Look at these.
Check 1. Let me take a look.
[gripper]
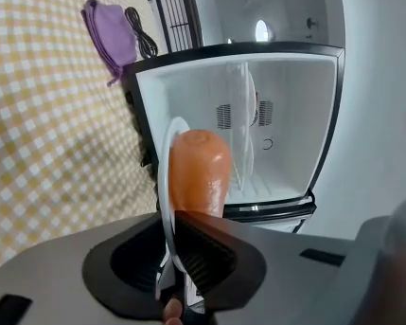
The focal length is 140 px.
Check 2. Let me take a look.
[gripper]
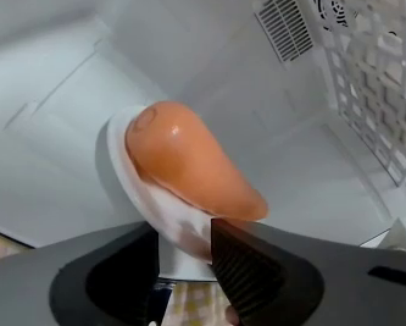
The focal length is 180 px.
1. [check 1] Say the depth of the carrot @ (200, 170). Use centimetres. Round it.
Its depth is about 11cm.
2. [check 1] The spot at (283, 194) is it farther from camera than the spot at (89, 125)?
Yes
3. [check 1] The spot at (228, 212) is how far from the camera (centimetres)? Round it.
Depth: 39cm.
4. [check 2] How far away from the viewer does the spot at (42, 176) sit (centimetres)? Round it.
The depth is 7cm.
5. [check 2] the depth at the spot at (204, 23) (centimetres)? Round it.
16cm or so.
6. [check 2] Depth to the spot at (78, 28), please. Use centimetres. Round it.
Depth: 12cm.
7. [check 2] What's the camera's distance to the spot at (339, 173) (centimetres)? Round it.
The spot at (339, 173) sits about 23cm away.
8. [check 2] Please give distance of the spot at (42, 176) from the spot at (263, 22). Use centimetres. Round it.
Approximately 24cm.
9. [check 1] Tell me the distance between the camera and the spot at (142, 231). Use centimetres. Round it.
Its depth is about 8cm.
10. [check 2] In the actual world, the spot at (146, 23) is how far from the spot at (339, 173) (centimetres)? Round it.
30cm or so.
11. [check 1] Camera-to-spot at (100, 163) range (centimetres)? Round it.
I'd estimate 17cm.
